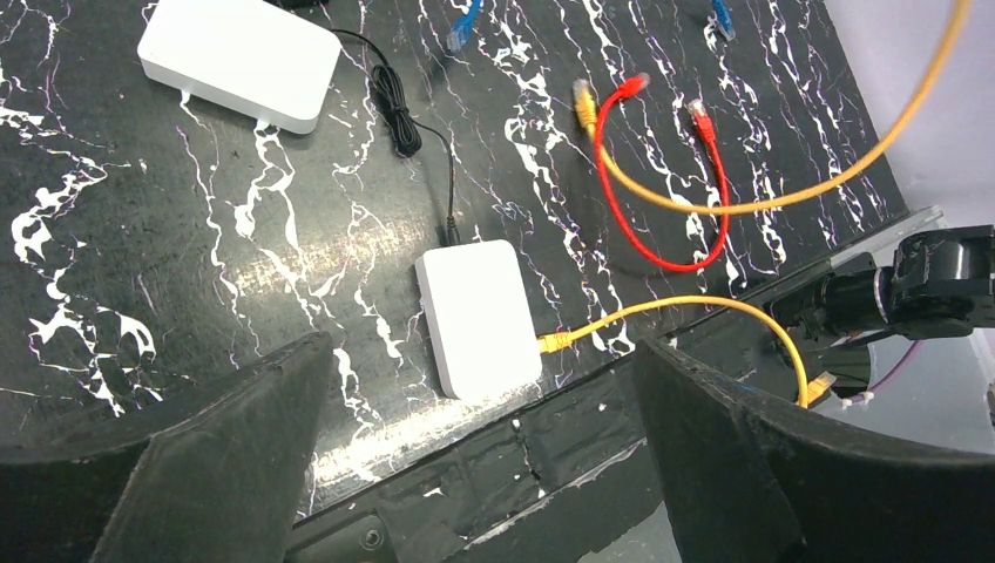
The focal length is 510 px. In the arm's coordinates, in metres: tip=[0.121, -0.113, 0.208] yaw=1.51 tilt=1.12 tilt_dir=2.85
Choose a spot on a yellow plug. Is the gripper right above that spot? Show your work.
Yellow plug: pixel (586, 106)
Going straight down, the gripper lands at: (355, 366)
Error right in the image ≈ 0.184 m
Error up in the image ≈ 0.225 m
Image right, in the arm's axes = (cos(yaw), sin(yaw)) = (cos(1.51), sin(1.51)) = (0.061, 0.998)
Image up, in the arm's axes = (-sin(yaw), cos(yaw)) = (-0.998, 0.061)
Move = error right × image right + error up × image up = 0.184 × (0.061, 0.998) + 0.225 × (-0.998, 0.061) = (-0.213, 0.197) m
Goal = tip + move = (0.121, -0.113) + (-0.213, 0.197) = (-0.092, 0.084) m
Distance to move = √((-0.213)² + 0.197²) = 0.290 m
Lined up (within 0.02 m)? 0.290 ≥ 0.02, so no
